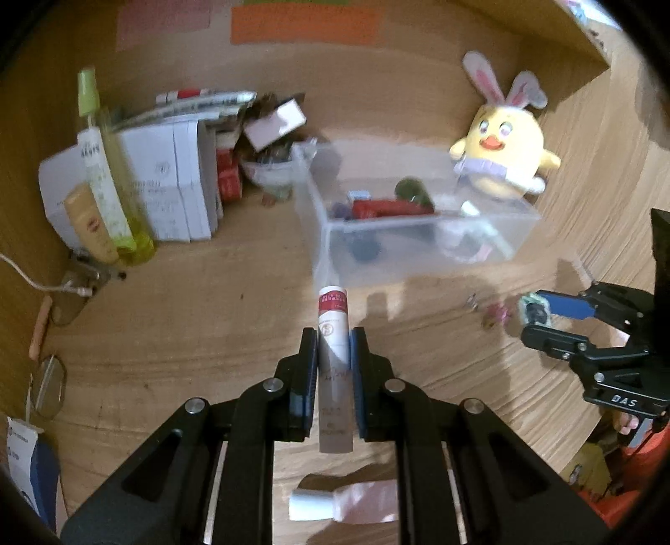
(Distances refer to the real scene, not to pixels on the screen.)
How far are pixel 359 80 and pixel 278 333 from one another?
0.366 meters

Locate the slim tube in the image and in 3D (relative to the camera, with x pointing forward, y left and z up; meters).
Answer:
(334, 336), at (0.117, 0.000, -0.030)

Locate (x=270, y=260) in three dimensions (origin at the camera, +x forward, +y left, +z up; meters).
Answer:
(0.244, 0.062, 0.010)

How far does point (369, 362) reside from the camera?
0.090 metres

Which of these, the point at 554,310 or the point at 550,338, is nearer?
the point at 550,338

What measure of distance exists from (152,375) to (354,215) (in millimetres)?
235

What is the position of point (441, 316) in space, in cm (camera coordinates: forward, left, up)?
(21.2, -9.5, -4.0)

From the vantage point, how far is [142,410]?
12.9 cm

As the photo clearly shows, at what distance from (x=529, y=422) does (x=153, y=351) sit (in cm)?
31.4

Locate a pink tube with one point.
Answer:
[348, 499]

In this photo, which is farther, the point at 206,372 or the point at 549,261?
the point at 549,261

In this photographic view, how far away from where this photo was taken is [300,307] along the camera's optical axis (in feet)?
0.688

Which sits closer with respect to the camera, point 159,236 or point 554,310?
point 554,310

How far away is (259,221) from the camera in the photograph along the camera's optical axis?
28.8 cm

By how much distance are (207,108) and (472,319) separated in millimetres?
328

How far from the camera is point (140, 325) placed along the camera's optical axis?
0.583 ft

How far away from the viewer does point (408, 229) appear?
18.3cm

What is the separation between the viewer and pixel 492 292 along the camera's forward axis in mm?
235

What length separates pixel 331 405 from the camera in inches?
3.93
